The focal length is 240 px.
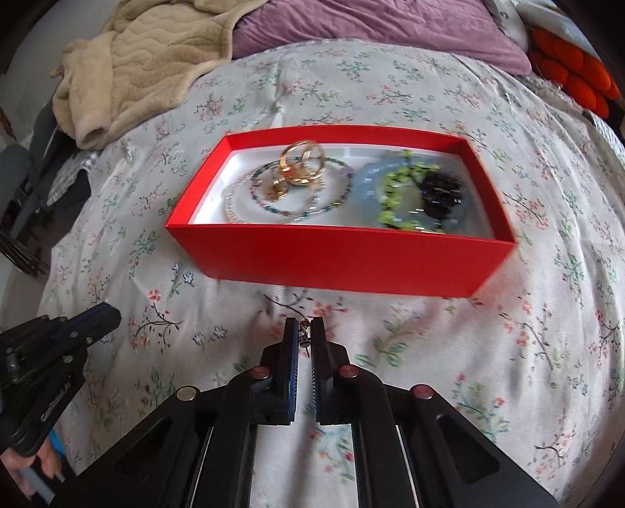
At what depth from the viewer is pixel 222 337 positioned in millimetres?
143

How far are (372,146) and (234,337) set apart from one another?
0.510 ft

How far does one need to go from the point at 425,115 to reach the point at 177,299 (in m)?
0.309

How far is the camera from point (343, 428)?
0.105 m

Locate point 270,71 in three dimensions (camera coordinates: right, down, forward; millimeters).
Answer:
(-56, -301, 284)

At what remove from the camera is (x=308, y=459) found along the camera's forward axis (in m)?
0.097

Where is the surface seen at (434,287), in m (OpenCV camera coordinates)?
(0.071, 0.013, 0.120)

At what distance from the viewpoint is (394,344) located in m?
0.123

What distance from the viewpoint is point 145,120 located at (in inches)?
13.71

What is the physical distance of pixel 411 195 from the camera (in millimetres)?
116

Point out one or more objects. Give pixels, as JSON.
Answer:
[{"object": "small gold stud earring", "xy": [304, 337]}]

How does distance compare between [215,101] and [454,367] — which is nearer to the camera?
[454,367]

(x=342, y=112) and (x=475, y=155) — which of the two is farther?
(x=342, y=112)

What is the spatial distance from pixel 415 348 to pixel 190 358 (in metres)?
0.139

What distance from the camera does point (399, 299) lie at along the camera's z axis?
0.133m

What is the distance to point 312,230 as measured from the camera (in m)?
0.098

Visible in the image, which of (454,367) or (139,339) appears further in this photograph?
(139,339)

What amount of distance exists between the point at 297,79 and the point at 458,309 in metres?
0.341
